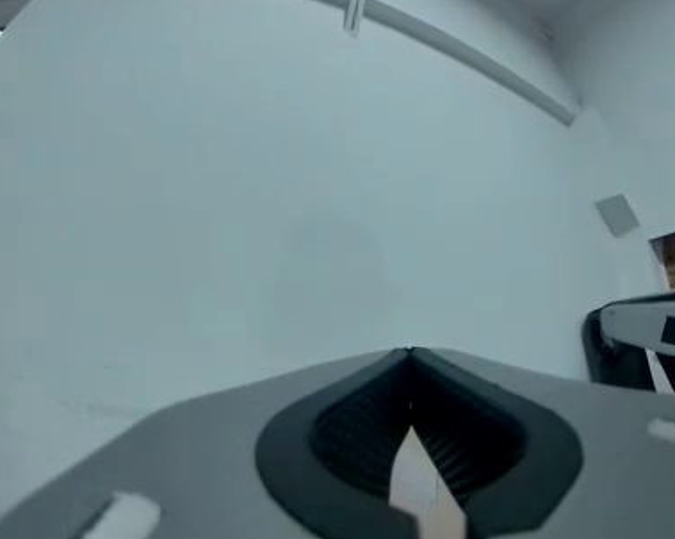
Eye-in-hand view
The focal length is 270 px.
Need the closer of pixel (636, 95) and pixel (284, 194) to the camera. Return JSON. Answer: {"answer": "pixel (284, 194)"}
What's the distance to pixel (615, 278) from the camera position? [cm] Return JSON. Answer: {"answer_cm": 79.3}
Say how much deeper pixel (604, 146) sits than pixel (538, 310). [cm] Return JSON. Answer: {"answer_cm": 21.7}
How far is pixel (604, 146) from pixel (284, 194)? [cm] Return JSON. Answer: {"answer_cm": 154.6}
